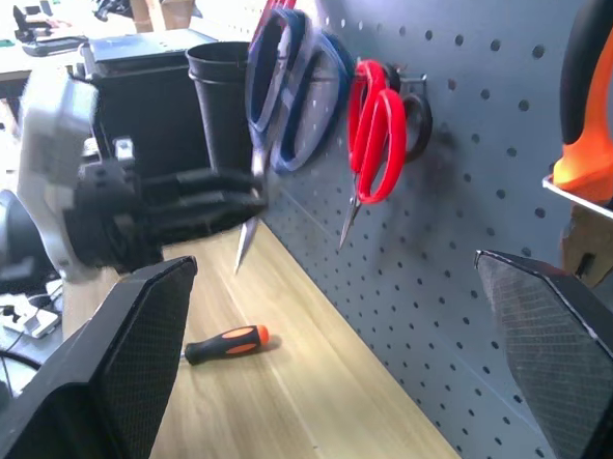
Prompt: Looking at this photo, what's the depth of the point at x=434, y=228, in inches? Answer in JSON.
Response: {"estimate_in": 10.9}

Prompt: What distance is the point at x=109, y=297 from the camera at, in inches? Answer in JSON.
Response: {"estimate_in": 3.1}

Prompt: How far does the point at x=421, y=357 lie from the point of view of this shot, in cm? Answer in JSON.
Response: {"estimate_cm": 33.5}

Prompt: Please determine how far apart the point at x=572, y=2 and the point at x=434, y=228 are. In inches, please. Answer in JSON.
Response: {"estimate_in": 5.7}

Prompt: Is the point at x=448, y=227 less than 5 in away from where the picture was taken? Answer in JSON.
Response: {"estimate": false}

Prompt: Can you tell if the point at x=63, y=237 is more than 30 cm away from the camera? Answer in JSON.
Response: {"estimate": false}

